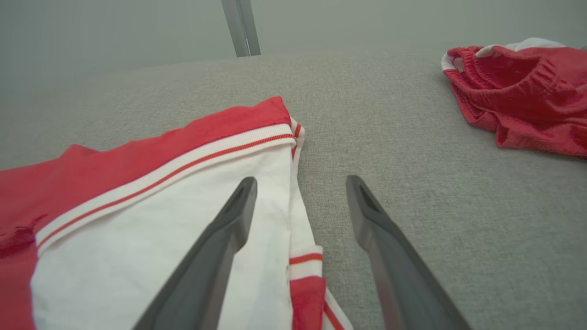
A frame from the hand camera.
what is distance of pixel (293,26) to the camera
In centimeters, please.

61.4 cm

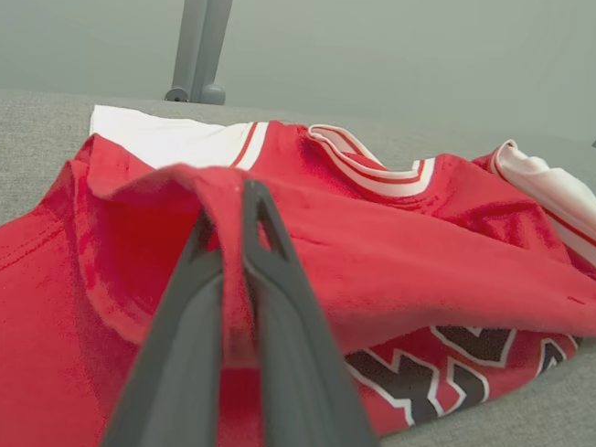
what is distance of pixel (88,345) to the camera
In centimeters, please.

16.5 cm

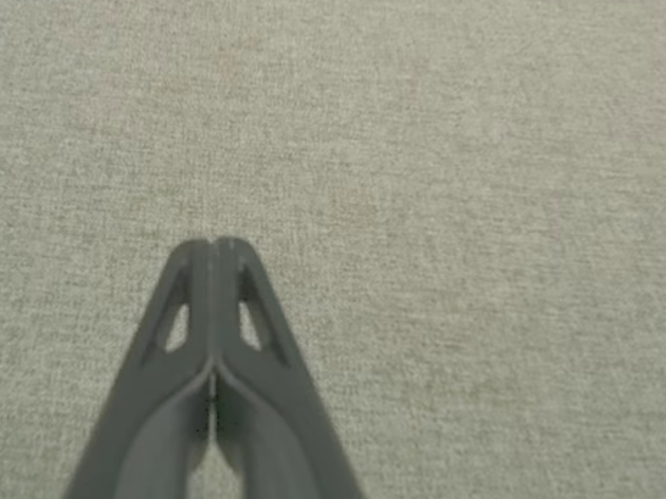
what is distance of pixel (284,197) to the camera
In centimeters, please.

18.8 cm

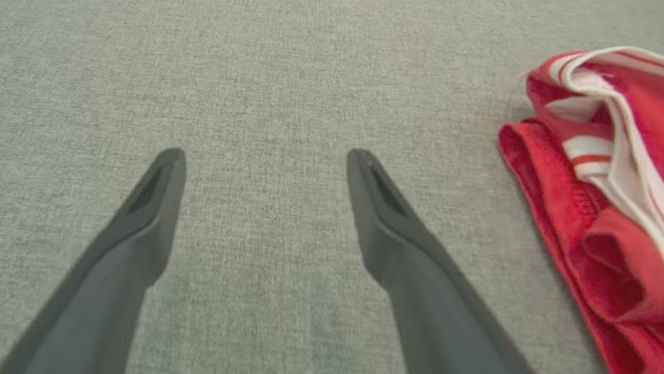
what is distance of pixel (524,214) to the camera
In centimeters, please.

17.1 cm

